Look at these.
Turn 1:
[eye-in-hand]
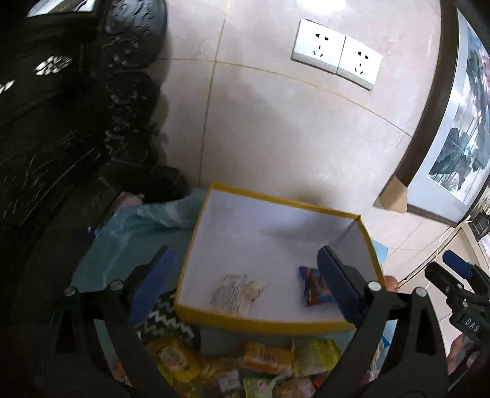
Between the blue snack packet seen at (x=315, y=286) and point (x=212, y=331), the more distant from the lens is the blue snack packet seen at (x=315, y=286).
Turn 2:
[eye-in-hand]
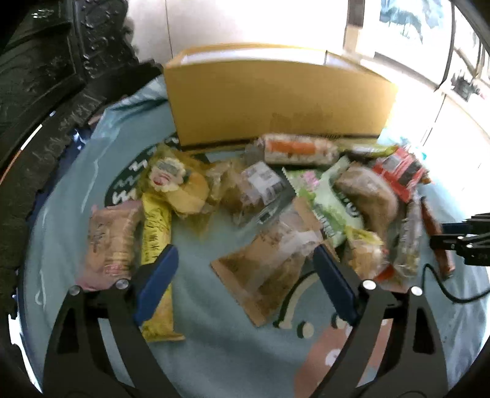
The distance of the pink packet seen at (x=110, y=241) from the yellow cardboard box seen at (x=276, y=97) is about nine inches.
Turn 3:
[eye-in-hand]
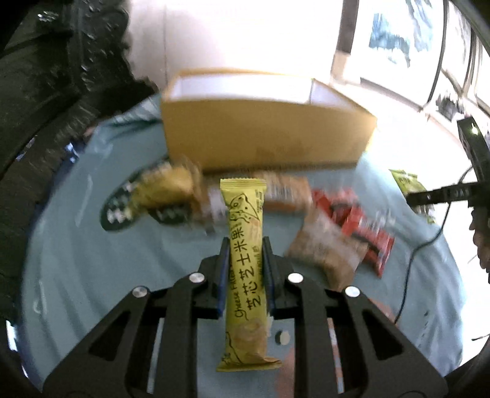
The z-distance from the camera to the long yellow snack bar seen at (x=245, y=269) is four inches.
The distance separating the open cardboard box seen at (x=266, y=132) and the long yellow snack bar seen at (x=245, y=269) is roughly seven inches.
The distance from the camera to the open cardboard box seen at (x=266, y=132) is nine inches.
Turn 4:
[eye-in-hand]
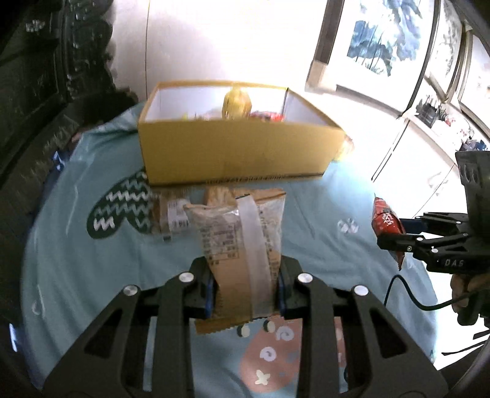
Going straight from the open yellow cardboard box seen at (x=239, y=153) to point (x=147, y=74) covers fourteen inches.
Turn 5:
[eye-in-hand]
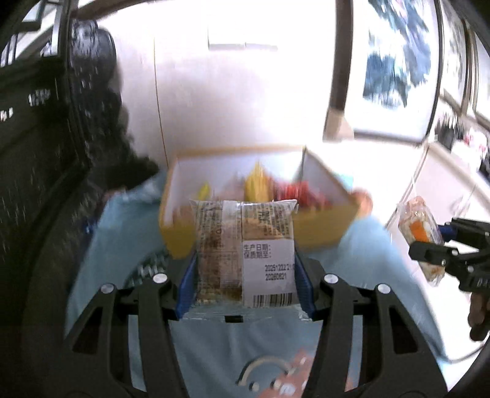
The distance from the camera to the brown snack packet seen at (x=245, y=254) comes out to four inches.
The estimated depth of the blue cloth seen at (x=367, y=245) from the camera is fourteen inches.
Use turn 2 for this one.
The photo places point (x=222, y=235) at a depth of seven inches.
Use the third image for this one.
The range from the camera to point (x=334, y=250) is six inches.
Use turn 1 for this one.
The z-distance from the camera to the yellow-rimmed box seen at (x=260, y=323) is seven inches.
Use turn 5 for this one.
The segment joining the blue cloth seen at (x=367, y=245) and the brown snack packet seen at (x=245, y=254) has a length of fifteen inches.
